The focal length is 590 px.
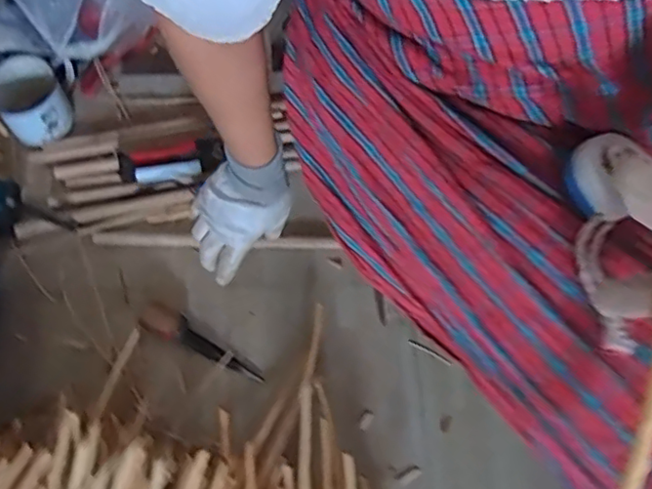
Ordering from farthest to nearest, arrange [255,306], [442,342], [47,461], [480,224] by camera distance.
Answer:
[255,306] → [47,461] → [442,342] → [480,224]

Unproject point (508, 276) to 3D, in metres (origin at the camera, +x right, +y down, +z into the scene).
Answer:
(0.108, 0.019, 0.373)

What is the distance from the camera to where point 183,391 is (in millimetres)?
683

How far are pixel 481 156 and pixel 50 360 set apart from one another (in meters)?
0.564

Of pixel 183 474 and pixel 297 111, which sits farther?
pixel 183 474

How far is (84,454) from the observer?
52.4 cm

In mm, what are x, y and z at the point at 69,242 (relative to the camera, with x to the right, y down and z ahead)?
(-338, -3, 743)

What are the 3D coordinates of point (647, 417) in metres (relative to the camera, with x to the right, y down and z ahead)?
(0.155, 0.085, 0.313)

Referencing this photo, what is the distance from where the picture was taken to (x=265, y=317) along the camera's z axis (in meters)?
0.728

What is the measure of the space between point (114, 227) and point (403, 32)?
1.664ft

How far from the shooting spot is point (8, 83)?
0.746 m

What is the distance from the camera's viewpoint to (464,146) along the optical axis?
378 millimetres

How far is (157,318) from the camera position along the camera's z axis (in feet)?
2.235

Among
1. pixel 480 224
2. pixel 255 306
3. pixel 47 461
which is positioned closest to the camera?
pixel 480 224

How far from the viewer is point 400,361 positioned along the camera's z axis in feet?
2.391

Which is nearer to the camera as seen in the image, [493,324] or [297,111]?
[493,324]

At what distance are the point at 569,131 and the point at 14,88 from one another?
697 mm

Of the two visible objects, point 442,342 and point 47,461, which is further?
point 47,461

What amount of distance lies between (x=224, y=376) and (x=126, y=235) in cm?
22.5

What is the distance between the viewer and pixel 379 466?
0.673m

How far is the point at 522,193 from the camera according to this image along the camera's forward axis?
36.8 centimetres

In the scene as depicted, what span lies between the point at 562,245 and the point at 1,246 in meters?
0.666

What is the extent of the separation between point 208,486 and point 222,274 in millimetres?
231
